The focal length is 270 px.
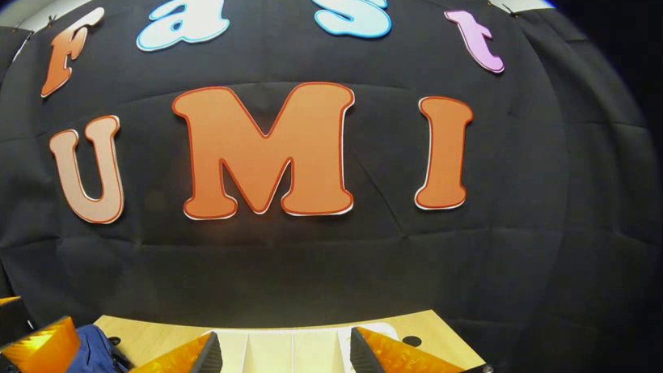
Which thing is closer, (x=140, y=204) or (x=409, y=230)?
(x=140, y=204)

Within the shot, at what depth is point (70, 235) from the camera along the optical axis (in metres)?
0.445

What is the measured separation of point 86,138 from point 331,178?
60.9cm

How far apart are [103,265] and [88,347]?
299mm

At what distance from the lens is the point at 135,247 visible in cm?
49.4

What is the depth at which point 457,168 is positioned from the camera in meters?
0.587

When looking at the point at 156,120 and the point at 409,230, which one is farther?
the point at 409,230

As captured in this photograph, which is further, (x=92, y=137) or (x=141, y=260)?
(x=141, y=260)

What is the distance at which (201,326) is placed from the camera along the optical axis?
1.907 ft

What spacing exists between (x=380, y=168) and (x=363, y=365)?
0.475 metres

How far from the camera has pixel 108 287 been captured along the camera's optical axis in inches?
19.33

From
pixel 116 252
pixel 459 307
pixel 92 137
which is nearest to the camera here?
pixel 92 137

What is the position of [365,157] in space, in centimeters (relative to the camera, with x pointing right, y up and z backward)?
(7.3, 6.9, -54.1)

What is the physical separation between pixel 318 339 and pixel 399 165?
16.77 inches

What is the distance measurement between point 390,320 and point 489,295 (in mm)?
406

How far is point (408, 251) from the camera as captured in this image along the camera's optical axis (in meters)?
0.620

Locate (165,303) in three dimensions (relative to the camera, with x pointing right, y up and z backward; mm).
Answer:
(-448, -360, -541)

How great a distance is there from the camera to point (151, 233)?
0.495 meters

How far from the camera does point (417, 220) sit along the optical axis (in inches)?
23.65

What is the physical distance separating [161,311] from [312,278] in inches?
18.12

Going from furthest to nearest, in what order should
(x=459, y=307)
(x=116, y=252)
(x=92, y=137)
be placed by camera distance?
(x=459, y=307), (x=116, y=252), (x=92, y=137)

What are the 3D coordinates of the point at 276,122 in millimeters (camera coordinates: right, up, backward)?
(-101, 143, -488)

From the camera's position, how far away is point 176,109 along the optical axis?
1.469ft
